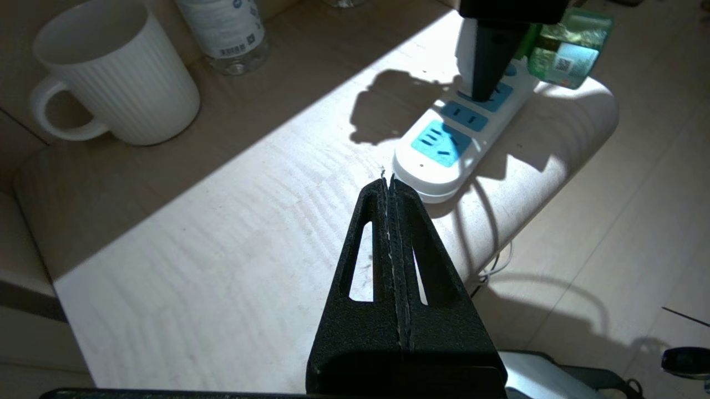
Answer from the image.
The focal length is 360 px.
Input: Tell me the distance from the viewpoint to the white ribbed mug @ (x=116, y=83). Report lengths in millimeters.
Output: The white ribbed mug @ (x=116, y=83) sits about 292 mm away.
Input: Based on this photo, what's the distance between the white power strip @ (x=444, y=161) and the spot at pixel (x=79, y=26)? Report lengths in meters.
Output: Approximately 0.340 m.
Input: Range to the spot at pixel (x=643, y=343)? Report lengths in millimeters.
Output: Depth: 889 mm.
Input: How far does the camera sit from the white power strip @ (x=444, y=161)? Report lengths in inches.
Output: The depth is 10.6 in.
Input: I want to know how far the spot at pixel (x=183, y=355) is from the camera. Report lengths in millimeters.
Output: The depth is 255 mm.
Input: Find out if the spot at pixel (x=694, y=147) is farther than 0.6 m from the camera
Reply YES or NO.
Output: YES
